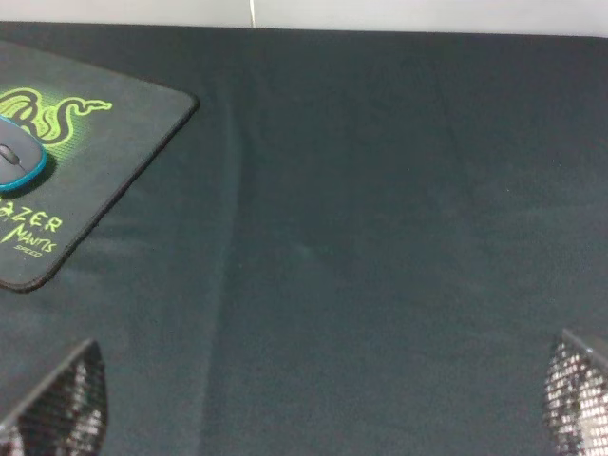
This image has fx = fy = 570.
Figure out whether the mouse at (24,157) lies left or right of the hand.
Left, I think.
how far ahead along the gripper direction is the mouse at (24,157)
Approx. 14.4 inches.
